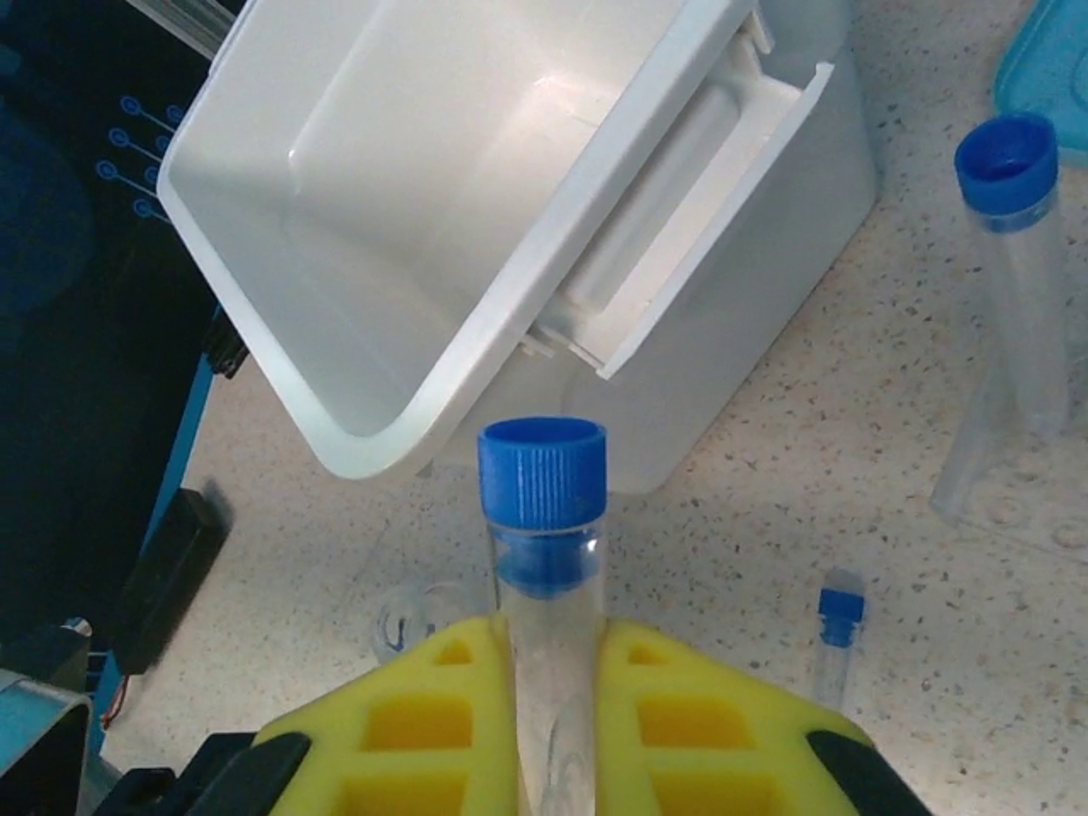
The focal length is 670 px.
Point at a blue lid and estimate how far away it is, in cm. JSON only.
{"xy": [1007, 160], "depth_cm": 12.0}
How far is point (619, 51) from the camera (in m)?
0.370
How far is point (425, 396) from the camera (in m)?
0.179
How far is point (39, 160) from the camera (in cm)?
59.3
